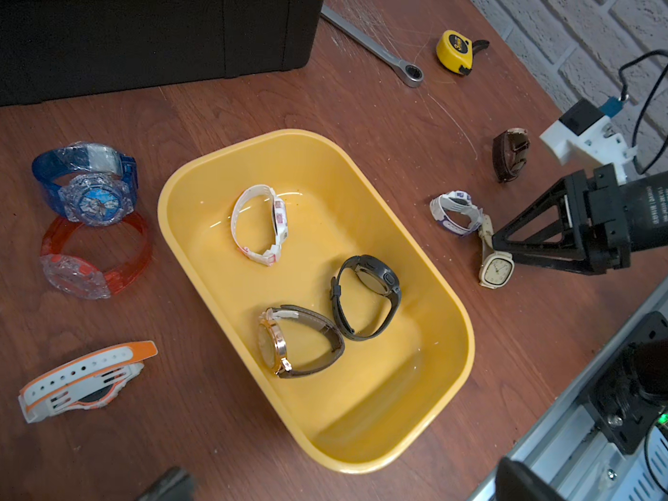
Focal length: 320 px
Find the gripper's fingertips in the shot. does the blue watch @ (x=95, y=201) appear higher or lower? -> Higher.
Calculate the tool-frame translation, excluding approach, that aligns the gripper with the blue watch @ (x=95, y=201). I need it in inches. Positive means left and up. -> (7.2, 1.4)
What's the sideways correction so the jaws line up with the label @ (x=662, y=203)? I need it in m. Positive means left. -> -0.251
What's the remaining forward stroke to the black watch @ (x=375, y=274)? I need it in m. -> 0.197
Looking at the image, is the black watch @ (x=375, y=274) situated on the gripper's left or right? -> right
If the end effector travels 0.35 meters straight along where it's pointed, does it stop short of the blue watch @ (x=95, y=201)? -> No.
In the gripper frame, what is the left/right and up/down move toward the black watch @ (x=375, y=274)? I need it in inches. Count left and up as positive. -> (-0.9, -1.2)
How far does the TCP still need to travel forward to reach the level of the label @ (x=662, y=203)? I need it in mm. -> 195
